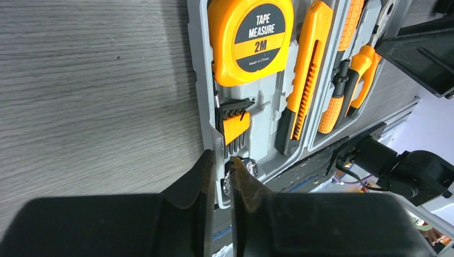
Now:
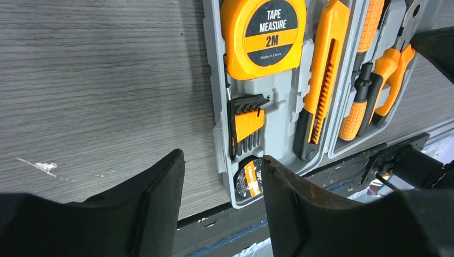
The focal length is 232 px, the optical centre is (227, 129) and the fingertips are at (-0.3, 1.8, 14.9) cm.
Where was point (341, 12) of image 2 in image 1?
[325, 14]
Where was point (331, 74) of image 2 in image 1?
[313, 74]
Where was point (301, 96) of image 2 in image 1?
[284, 96]
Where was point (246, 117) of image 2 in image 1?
[233, 121]
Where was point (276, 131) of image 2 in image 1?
[261, 131]
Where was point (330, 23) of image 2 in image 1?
[314, 25]
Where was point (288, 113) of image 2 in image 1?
[272, 113]
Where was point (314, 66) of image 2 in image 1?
[298, 67]
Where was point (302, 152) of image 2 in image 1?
[284, 148]
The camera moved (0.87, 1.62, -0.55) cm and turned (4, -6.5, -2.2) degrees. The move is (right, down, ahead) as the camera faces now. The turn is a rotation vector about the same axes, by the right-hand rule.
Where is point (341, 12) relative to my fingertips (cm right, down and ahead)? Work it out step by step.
Same point in image 1: (325, 14)
Lens distortion: small
Corrected for the turn = (325, 14) rotated by (-4, 6.5, 2.2) degrees = (358, 32)
Shift in y = 32 - 12 = 20 px
Pixels from centre = 32 - 129 = -97 px
Depth = (focal length × move down - pixels from centre × move ahead) / shift = (232 × 1.62 - (-97) × (-0.55)) / 20 = (375.84 - 53.35) / 20 = 322.49 / 20 = 16.1 cm
Right of the camera ≈ 8.1 cm
Down from the camera ≈ -8.2 cm
Offset = (right, down, depth) - fingertips = (8.1, -8.2, 16.1) - (-0.3, 1.8, 14.9) = (8.4, -10.0, 1.2) cm
Between the fingers? no
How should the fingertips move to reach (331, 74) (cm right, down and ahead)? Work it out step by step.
Same point in image 1: (313, 74)
Lens distortion: small
Corrected for the turn = (313, 74) rotated by (-4, 6.5, 2.2) degrees = (345, 92)
Shift in y = 92 - 74 = 18 px
Pixels from centre = 92 - 129 = -37 px
Depth = (focal length × move down - pixels from centre × move ahead) / shift = (232 × 1.62 - (-37) × (-0.55)) / 18 = (375.84 - 20.35) / 18 = 355.49 / 18 = 19.7 cm
Right of the camera = (x - centre x) × depth / focal length = (331 - 227) × 19.7 / 232 = 8.8 cm
Down from the camera = (y - centre y) × depth / focal length = (74 - 129) × 19.7 / 232 = -4.7 cm
Offset = (right, down, depth) - fingertips = (8.8, -4.7, 19.7) - (-0.3, 1.8, 14.9) = (9.1, -6.5, 4.8) cm
Between the fingers? no
